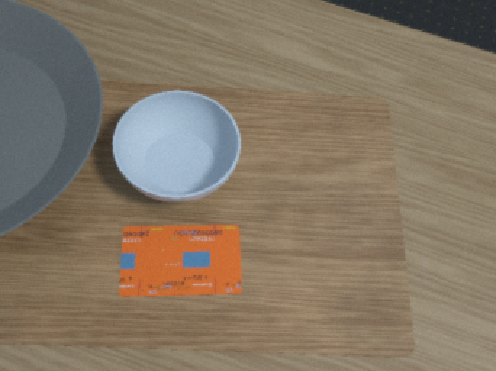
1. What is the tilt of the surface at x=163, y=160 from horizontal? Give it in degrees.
0°
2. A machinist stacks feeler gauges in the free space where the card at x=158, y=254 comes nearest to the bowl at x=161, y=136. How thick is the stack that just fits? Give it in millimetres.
18 mm
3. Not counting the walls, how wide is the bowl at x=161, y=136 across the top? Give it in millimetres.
90 mm
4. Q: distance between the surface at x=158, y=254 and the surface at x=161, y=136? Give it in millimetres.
101 mm
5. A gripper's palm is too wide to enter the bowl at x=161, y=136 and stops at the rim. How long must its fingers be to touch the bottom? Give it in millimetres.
28 mm
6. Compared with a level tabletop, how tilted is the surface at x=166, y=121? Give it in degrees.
44°
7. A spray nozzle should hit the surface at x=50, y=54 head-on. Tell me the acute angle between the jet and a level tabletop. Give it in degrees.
52°
